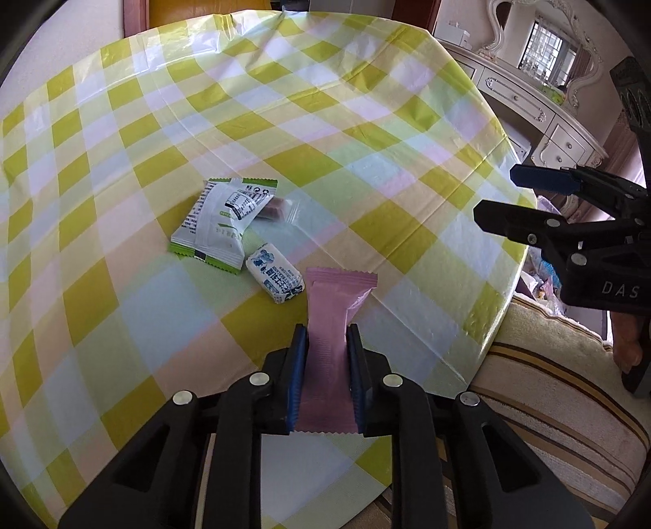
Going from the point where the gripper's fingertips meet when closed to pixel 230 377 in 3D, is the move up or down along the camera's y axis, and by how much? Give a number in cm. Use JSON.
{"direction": "down", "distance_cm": 2.3}

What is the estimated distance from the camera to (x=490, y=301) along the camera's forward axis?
16.9 centimetres

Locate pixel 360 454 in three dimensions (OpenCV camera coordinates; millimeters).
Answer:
(18, 98, 107)

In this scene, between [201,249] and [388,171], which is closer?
[201,249]

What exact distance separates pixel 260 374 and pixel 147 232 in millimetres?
160

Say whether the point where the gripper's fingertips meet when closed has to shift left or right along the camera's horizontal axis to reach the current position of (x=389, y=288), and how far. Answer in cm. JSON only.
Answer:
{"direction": "right", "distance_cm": 4.2}

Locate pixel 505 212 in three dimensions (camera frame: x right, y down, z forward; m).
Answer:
(0.090, -0.030, 0.101)

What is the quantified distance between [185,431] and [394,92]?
1.425 ft

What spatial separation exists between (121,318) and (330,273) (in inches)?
5.59

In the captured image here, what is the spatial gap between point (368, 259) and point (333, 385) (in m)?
0.099

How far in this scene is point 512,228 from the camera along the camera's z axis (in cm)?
9.8

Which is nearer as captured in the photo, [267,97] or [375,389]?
[375,389]

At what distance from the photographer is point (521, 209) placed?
0.301ft

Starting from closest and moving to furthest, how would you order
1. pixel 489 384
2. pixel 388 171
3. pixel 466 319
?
1. pixel 489 384
2. pixel 466 319
3. pixel 388 171

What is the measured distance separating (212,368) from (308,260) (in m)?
0.091

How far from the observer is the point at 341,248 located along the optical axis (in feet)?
0.574

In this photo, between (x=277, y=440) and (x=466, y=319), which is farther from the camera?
(x=466, y=319)

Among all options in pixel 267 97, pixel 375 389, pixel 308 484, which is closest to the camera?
pixel 375 389

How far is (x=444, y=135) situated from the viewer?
30.0 centimetres

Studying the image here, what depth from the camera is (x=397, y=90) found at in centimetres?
30.4

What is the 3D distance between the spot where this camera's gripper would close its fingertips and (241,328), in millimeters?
49

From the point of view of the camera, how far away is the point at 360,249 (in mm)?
177

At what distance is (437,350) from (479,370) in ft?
0.137

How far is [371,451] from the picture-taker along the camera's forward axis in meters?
0.108

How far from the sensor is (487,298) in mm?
170

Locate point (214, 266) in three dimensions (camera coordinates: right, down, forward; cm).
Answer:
(-7.4, -0.3, 15.4)

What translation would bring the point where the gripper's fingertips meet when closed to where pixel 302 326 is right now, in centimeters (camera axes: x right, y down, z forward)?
(-1.1, -1.0, -1.9)
